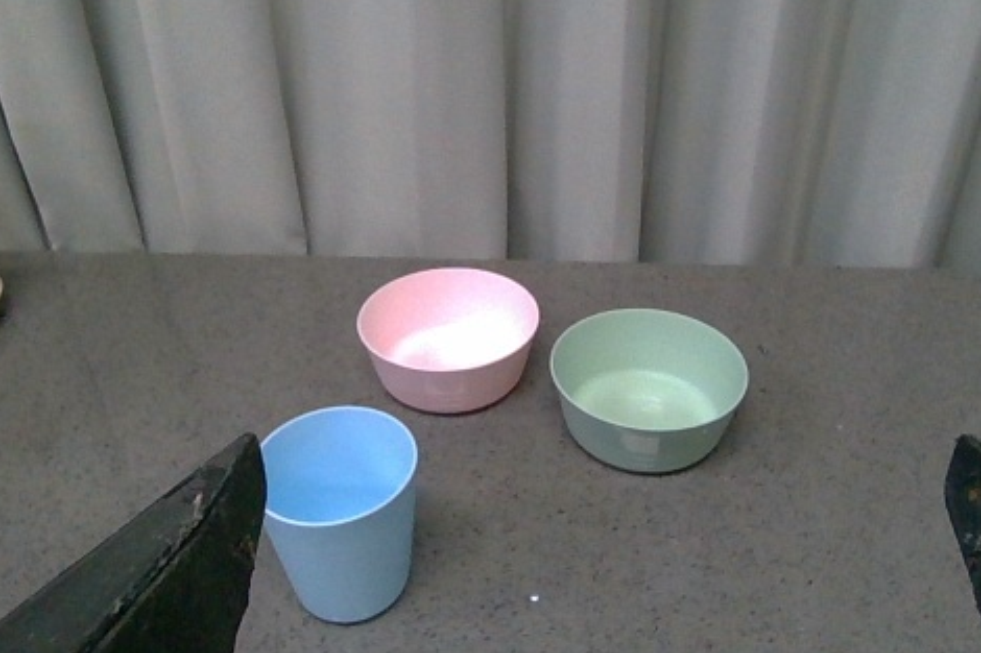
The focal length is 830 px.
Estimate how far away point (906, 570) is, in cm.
42.9
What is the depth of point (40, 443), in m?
0.51
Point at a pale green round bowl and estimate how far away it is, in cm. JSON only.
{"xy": [652, 380], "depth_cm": 55.1}
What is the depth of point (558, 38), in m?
0.63
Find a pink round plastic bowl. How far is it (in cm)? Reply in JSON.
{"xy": [447, 332], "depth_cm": 60.3}
